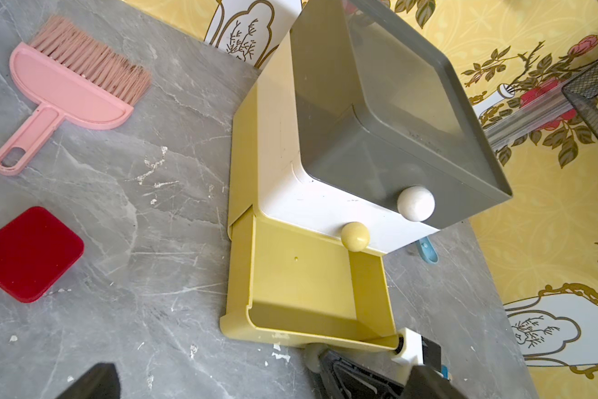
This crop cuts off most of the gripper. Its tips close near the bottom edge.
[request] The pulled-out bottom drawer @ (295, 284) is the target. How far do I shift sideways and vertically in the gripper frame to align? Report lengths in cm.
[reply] Move 4.8 centimetres right and 16.3 centimetres down.
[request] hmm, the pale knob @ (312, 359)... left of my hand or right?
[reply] Pretty sure it's right.
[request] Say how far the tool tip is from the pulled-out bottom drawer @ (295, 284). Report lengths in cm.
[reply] That's about 29.2 centimetres.
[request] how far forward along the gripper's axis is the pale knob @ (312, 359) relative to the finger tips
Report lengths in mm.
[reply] Approx. 156 millimetres.
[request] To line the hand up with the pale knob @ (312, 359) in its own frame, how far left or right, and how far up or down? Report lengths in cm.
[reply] It's 5.8 centimetres right and 18.8 centimetres down.
